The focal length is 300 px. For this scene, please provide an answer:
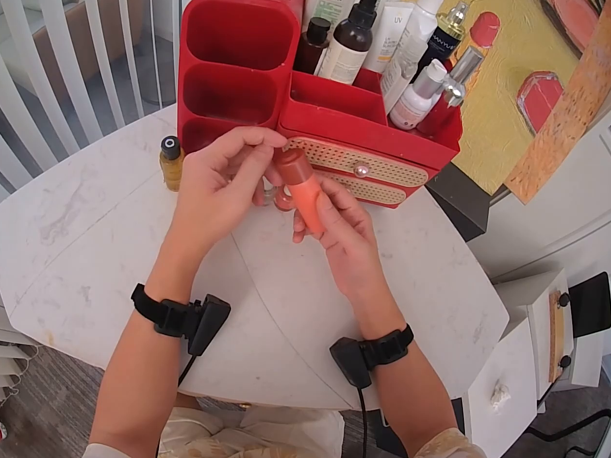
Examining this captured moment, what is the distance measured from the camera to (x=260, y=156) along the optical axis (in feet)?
0.878

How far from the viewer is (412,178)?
372 mm

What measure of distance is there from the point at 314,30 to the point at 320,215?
197 millimetres

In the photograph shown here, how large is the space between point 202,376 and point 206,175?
24.1cm

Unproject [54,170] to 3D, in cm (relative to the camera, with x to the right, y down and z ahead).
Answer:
(-38.5, -8.8, 33.4)

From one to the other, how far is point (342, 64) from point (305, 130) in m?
0.085

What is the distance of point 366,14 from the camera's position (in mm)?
232

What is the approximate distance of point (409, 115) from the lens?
331 millimetres

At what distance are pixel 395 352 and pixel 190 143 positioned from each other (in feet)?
1.208

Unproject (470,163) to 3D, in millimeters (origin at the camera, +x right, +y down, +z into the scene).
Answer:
(472, -177, 734)

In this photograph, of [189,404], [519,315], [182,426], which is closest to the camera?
[182,426]

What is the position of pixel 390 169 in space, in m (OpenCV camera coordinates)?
(0.108, -0.073, 0.358)

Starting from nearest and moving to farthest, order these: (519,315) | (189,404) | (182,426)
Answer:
1. (182,426)
2. (189,404)
3. (519,315)

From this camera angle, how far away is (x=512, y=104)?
2.014 feet

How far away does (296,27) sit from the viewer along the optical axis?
0.250 metres

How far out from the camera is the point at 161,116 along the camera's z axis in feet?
1.381

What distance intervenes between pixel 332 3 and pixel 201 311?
0.378 meters

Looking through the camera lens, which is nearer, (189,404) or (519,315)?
(189,404)

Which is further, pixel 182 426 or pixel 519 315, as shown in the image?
pixel 519 315

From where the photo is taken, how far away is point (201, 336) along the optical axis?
0.296 meters

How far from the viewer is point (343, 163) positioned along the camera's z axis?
1.165 feet

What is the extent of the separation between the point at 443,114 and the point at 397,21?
13.7 cm
